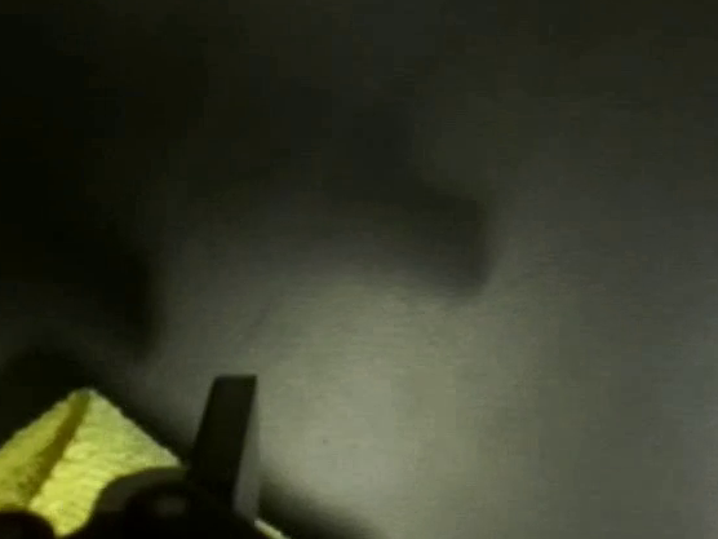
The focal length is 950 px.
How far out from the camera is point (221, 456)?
0.127 meters

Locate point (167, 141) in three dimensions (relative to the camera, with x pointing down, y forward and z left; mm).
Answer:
(-24, 174, 35)

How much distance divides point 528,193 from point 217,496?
0.113 metres

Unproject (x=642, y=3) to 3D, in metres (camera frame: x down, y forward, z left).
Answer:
(-0.056, 0.203, -0.060)

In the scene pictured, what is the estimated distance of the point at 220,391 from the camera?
147 mm

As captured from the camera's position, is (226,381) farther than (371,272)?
No

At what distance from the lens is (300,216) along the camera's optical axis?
0.188 m

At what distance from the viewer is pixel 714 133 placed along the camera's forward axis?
0.219m

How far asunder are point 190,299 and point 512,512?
0.317 feet

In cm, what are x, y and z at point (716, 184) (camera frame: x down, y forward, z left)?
(-2.0, 22.3, -8.3)

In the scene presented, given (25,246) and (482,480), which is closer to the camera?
(25,246)

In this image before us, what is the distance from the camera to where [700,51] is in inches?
8.34

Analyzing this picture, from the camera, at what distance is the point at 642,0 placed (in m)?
0.203

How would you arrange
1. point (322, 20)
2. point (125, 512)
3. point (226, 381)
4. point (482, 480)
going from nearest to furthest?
point (125, 512) < point (226, 381) < point (322, 20) < point (482, 480)

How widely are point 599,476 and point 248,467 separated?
12.5 cm

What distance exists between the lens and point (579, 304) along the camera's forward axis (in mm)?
218

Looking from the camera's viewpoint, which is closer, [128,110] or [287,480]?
[128,110]

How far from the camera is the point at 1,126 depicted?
16.3cm

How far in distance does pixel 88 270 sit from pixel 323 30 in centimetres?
6.3

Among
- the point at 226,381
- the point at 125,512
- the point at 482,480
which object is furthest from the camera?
the point at 482,480

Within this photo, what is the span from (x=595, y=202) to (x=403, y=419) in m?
0.064

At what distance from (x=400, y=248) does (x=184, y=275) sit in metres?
0.046

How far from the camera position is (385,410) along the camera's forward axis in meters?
0.206
